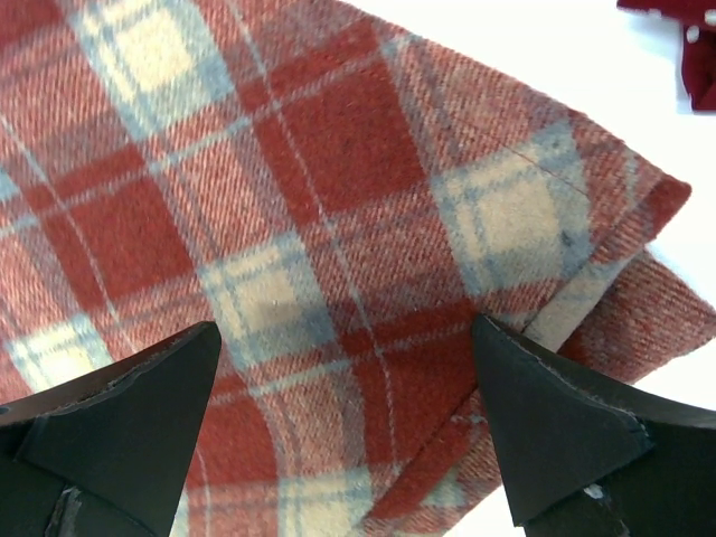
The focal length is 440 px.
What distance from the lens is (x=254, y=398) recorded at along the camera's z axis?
170mm

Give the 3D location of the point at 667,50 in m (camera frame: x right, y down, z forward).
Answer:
(0.083, -0.060, 0.118)

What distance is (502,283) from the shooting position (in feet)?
0.459

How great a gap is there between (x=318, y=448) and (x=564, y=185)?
0.130 m

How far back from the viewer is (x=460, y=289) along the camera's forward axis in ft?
0.469

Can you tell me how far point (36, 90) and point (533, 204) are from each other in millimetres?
175

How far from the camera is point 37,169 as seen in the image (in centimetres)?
16.4

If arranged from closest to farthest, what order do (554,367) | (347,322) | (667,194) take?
(554,367)
(667,194)
(347,322)

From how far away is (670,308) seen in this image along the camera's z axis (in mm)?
131

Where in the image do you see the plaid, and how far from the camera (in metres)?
[336, 201], 0.143 metres

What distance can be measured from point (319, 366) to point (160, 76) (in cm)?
11.2

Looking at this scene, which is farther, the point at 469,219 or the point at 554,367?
the point at 469,219

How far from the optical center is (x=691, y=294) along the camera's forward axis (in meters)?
0.129

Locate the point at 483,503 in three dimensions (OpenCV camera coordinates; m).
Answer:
(0.046, 0.087, 0.165)

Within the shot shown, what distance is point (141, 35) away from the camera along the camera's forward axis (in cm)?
14.1

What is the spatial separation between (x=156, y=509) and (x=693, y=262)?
0.521 feet

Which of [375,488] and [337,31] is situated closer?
[337,31]

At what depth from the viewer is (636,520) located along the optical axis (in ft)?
0.216
